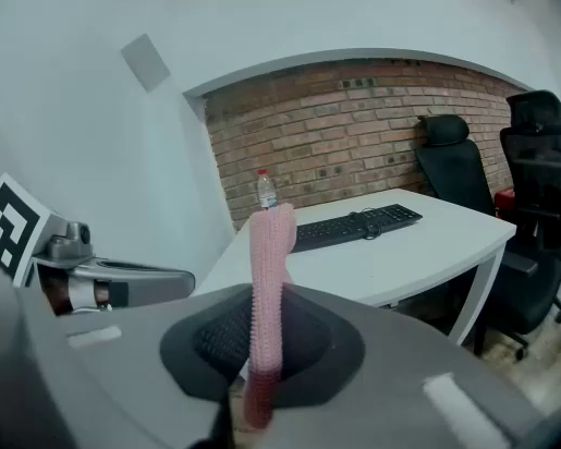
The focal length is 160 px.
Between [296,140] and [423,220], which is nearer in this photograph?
[423,220]

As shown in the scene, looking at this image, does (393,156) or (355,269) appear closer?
(355,269)

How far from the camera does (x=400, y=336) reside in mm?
52

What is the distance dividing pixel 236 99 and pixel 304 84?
13.46 inches

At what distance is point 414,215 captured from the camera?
39.8cm

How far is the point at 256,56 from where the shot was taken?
46.7cm

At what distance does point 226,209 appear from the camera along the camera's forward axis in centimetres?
84.2

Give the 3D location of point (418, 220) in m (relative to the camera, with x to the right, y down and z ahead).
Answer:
(0.406, -0.001, 0.410)

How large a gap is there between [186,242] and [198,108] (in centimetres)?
65.6

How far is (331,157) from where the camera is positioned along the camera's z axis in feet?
2.412

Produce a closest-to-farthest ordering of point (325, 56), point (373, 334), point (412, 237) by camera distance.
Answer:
1. point (373, 334)
2. point (412, 237)
3. point (325, 56)

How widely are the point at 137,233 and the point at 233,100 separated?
73.1 centimetres

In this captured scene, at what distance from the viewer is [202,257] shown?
67.1 centimetres

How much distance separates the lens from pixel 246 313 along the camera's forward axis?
0.083 meters

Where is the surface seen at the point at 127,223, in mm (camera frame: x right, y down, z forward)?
(-480, 11, 404)

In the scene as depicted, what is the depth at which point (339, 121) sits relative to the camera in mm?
676

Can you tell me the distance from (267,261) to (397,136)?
954mm

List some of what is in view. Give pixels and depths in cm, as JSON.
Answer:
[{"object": "pink cloth", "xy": [270, 247], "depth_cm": 9.7}]
